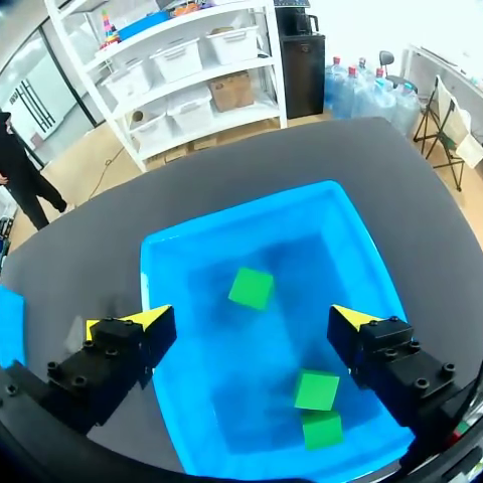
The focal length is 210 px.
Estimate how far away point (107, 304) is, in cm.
21.3
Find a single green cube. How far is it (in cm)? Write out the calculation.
Location: (251, 288)
Edge pixels: (233, 282), (270, 294)
Size in the image = sqrt((270 - 233)^2 + (294 - 282)^2) = 39 px
True size: about 3.2 cm
Distance = focal length * true size / size in the image = 210 * 3.2 / 39 = 17.2 cm
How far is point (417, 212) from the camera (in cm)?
21.2
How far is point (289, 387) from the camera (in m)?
0.151
